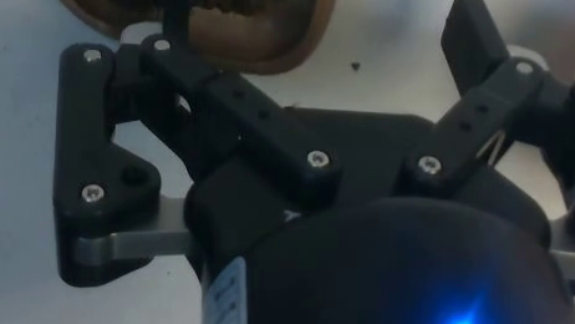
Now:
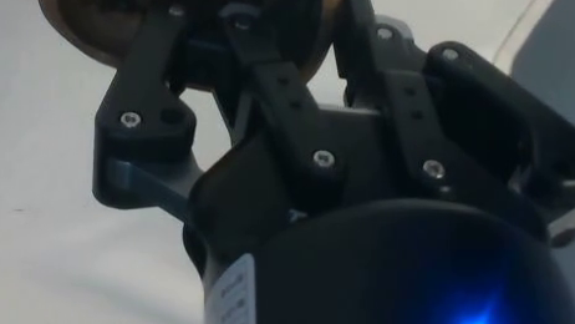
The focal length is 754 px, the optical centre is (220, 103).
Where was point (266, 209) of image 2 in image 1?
moved
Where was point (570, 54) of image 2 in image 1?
out of view
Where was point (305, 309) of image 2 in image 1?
on the gripper
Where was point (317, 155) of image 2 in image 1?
moved
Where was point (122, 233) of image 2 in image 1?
out of view
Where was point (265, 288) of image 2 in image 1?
on the gripper
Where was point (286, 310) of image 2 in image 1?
on the gripper
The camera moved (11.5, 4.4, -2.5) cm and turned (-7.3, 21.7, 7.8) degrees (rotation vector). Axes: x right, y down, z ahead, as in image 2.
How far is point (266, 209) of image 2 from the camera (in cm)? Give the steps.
Match in image 1: it moved, so can't triangulate
Depth ≈ 13.3 cm
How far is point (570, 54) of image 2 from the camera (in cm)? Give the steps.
Match in image 1: out of view, so can't triangulate
Depth ≈ 61.8 cm
